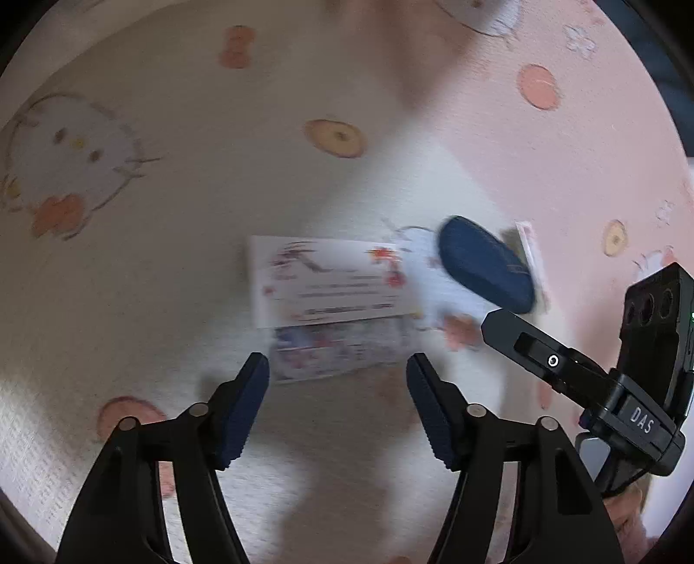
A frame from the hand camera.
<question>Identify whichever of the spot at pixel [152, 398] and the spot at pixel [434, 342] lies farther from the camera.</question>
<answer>The spot at pixel [434, 342].</answer>
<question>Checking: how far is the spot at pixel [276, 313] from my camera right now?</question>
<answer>The spot at pixel [276, 313] sits about 14.9 cm away.</answer>
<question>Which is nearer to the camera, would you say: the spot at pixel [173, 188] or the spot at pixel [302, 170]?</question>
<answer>Going with the spot at pixel [173, 188].</answer>
